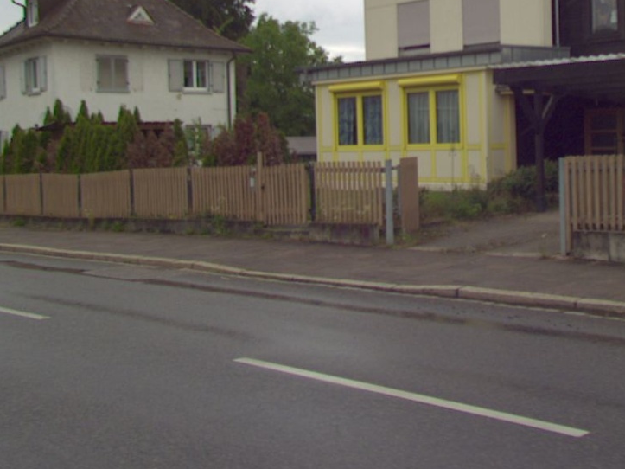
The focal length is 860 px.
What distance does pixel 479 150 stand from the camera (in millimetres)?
20435

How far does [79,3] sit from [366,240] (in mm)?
25785

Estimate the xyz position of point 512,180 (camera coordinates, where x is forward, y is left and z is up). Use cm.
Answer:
(2083, -491, 127)

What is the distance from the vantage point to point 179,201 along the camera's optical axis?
17.1m

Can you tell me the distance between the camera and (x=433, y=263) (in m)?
11.3

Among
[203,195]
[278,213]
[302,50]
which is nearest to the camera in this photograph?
[278,213]

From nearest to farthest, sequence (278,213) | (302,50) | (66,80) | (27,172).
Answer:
(278,213) → (27,172) → (66,80) → (302,50)

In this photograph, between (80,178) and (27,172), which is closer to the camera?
(80,178)

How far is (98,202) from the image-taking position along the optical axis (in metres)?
19.3

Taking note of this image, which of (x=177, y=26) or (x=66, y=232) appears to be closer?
(x=66, y=232)

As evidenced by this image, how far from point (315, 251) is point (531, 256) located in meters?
3.57

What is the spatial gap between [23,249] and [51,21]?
2042 cm

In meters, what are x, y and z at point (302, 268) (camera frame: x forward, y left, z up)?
(12.04, 0.13, -0.45)

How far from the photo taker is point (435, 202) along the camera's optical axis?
1572 cm

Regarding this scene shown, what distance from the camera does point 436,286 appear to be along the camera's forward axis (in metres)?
9.77

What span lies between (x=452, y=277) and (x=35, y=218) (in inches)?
536

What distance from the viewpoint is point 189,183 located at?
17.3 meters

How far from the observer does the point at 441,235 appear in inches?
545

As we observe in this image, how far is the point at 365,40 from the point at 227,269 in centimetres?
1523

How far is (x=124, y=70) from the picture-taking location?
34622 mm

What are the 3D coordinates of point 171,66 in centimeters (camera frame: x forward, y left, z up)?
(3578, 577, 674)

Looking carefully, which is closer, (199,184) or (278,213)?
(278,213)

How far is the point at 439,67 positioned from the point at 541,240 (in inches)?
350
